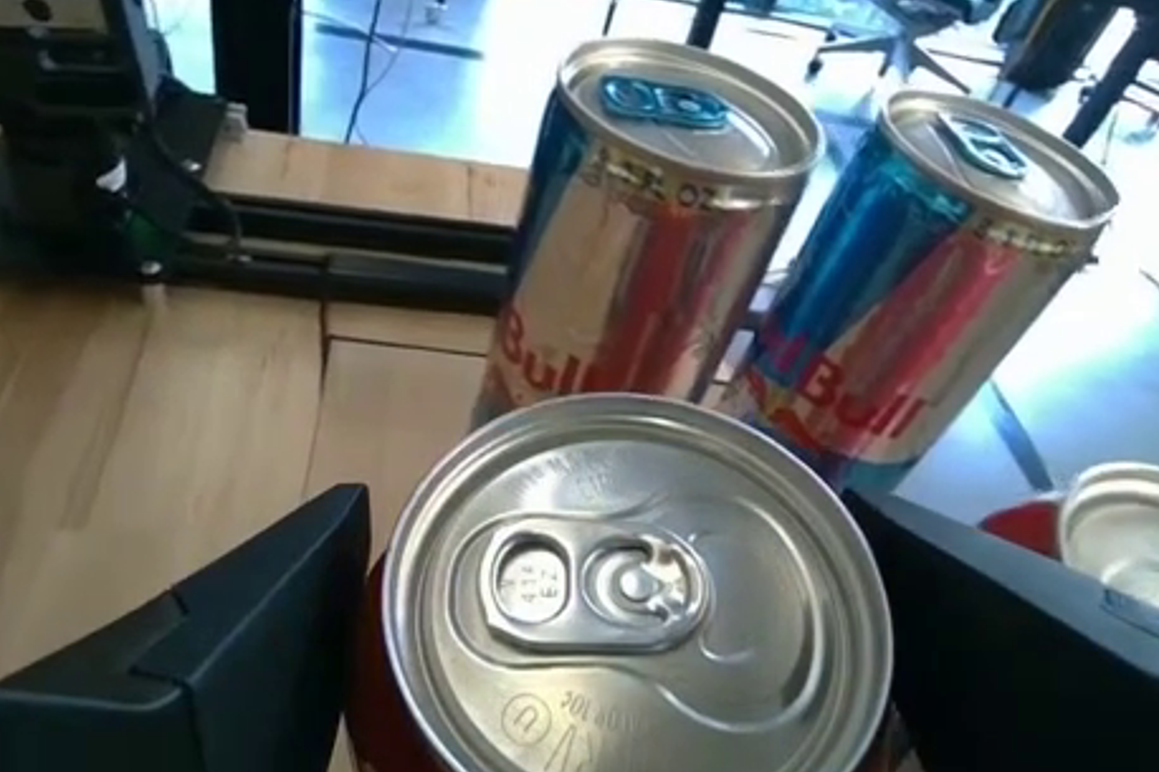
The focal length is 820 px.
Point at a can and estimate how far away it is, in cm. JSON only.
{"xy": [973, 203], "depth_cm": 15.3}
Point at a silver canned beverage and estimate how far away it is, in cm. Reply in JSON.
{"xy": [636, 596], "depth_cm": 8.5}
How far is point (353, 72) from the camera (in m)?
2.385
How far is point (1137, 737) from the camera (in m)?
0.059
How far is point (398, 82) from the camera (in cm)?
240.4
